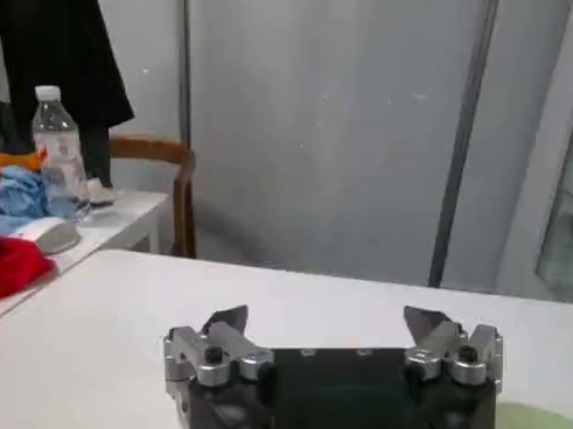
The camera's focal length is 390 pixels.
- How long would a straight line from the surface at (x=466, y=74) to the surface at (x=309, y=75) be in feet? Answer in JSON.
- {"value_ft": 2.2}
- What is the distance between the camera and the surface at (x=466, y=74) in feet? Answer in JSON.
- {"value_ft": 5.2}
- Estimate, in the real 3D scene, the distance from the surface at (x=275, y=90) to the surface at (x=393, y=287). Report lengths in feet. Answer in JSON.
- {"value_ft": 4.4}
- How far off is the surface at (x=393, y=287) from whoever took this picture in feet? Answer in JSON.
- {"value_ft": 1.8}
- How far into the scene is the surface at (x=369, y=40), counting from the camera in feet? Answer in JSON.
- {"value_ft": 5.2}
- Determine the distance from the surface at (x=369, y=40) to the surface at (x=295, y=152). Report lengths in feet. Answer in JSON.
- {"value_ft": 1.9}
